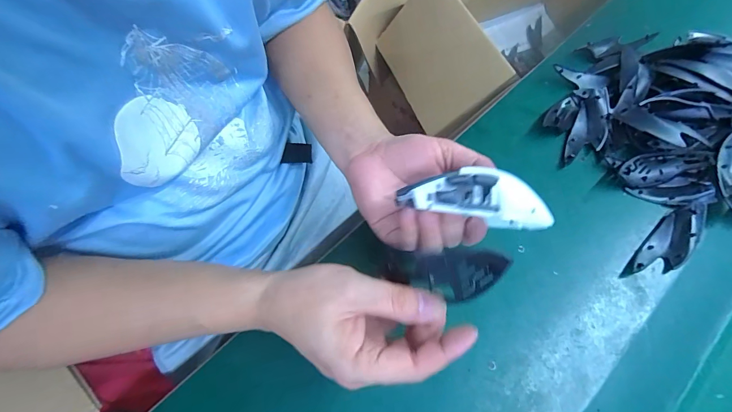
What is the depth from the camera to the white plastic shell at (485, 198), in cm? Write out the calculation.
Edge pixels: (401, 188), (553, 224)
Physical size parallel to the image plane ≈ 11.4 cm
Apparent size = √((553 − 401)² + (224 − 188)²) = 156 px
Focal length ≈ 360 px
Depth = focal length × physical size / apparent size = 360 × 11.4 / 156 = 26.3 cm
